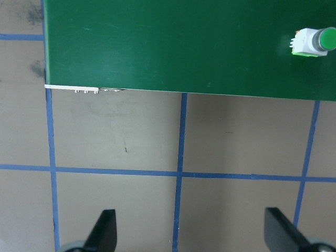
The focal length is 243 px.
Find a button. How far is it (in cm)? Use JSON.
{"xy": [312, 42], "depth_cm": 31.8}
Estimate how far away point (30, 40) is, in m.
0.411
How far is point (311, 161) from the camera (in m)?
0.461
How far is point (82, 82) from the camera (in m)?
0.355
